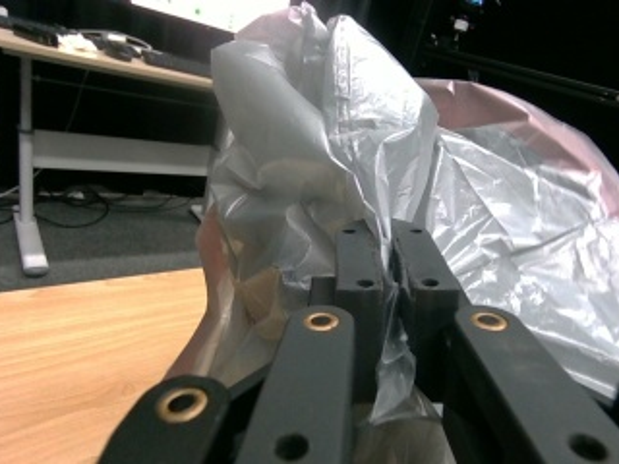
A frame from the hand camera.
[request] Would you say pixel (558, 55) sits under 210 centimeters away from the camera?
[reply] yes
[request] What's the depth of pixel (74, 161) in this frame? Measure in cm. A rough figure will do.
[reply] about 168 centimeters
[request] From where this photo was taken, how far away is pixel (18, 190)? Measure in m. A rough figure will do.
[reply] about 1.61 meters
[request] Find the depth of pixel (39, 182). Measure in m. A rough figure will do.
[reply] about 1.90 meters
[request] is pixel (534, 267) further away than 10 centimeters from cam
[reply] yes
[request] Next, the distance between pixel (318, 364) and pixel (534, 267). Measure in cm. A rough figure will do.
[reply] about 10 centimeters
